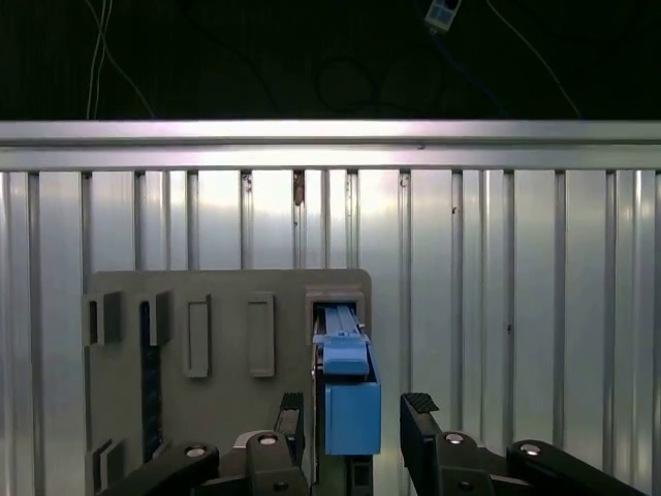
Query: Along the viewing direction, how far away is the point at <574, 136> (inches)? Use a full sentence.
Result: The point at <574, 136> has a depth from the camera of 12.2 inches.
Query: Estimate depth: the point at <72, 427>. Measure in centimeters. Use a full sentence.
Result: The range from the camera to the point at <72, 427> is 30.9 centimeters.
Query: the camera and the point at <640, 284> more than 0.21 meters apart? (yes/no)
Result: Yes
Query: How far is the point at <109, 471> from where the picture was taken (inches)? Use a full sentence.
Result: From the lens, the point at <109, 471> is about 11.1 inches away.
